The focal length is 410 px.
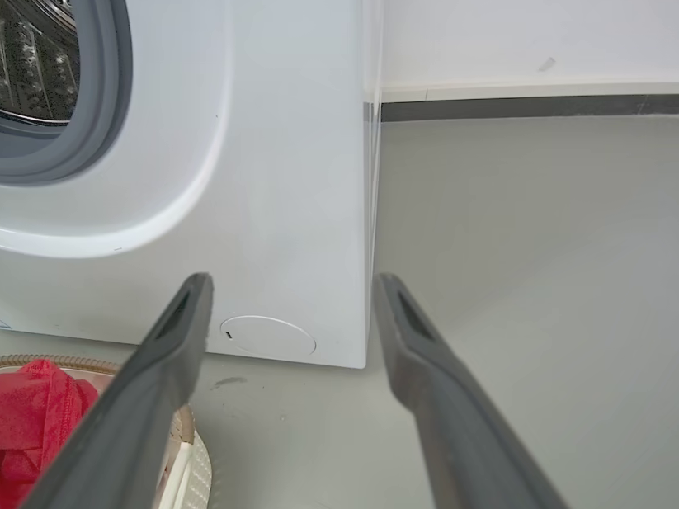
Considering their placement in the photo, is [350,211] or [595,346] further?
[595,346]

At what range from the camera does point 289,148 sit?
10.34 inches

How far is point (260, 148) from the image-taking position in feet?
0.870

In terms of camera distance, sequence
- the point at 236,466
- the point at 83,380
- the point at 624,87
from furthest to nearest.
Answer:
the point at 624,87, the point at 236,466, the point at 83,380

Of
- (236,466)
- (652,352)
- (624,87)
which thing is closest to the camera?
(236,466)

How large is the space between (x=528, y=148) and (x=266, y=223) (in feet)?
2.166

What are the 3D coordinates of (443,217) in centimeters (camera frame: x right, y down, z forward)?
(17.3, -6.3, 71.1)

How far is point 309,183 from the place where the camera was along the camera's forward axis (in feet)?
0.936

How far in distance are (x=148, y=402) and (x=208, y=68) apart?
0.228m

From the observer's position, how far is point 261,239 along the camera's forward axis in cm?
33.5

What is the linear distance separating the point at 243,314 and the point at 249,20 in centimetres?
30.4

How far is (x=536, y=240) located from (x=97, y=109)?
0.622 m

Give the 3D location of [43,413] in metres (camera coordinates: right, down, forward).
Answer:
(-0.252, 0.137, 0.310)

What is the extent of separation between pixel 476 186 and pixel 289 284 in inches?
19.28

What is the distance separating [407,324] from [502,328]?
1.708 feet

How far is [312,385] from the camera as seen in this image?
528mm

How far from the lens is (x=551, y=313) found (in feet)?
1.905

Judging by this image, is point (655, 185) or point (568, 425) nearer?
point (568, 425)

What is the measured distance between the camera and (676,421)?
18.96 inches

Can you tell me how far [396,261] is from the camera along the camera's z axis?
65.4 cm

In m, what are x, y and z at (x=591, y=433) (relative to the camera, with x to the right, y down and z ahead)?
(0.280, 0.201, 0.478)

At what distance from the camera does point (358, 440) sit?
1.580 feet

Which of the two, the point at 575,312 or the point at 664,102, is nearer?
the point at 575,312
